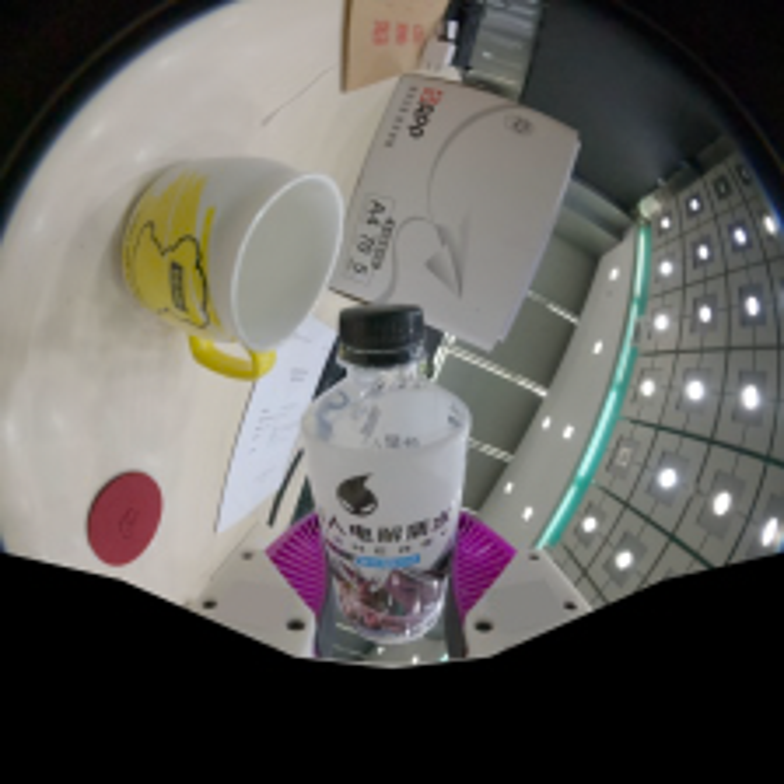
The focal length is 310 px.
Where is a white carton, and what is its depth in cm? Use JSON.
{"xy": [453, 211], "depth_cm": 28.1}
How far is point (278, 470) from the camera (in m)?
0.471
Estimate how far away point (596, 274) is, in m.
4.120
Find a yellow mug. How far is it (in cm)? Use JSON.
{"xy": [239, 250], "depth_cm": 8.0}
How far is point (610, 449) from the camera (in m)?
2.554
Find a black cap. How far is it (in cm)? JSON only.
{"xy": [372, 337], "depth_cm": 8.9}
